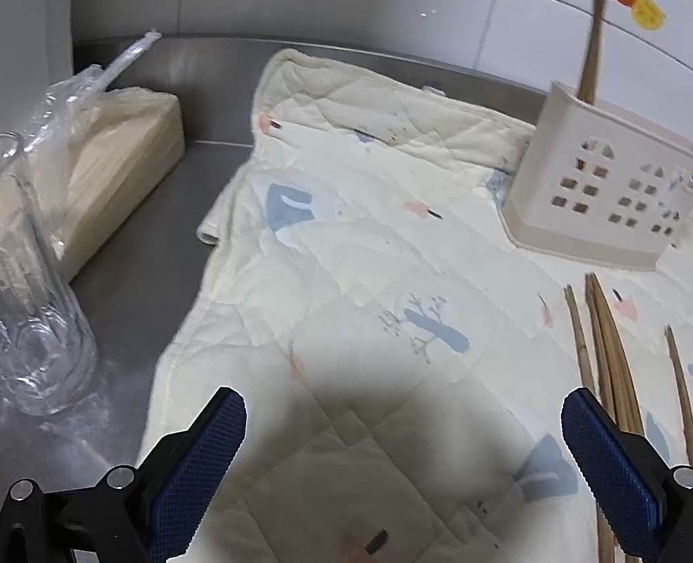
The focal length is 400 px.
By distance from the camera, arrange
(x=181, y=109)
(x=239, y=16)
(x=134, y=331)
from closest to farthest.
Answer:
(x=134, y=331)
(x=239, y=16)
(x=181, y=109)

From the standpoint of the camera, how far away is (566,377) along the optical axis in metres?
0.24

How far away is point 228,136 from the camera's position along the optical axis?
1.366ft

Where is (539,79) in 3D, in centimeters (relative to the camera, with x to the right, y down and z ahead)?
(20.5, -22.4, 36.8)

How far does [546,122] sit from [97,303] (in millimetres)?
372

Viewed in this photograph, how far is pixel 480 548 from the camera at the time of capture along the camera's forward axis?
0.15 m

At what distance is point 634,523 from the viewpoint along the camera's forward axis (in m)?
0.06

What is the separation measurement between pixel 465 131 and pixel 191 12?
32.7 cm

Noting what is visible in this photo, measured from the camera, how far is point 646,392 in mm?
230

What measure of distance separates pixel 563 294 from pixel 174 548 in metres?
0.32

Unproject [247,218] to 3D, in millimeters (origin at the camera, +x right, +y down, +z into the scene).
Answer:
(-73, -46, 287)

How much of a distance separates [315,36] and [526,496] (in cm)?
43.4

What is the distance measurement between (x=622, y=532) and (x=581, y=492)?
0.15 m

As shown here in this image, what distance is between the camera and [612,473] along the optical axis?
0.07 metres

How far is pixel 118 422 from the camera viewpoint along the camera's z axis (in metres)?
0.19

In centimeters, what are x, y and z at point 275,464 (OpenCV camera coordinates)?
(-3.6, 8.7, 17.9)

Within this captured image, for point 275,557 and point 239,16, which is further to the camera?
point 239,16

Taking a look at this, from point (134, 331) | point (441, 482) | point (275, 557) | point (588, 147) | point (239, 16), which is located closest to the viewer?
point (275, 557)

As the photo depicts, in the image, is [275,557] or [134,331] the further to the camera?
[134,331]

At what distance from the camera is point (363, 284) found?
0.28m

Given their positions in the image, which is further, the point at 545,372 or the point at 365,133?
the point at 365,133

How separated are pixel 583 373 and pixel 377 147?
28.2 centimetres

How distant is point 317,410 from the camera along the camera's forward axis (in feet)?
0.67
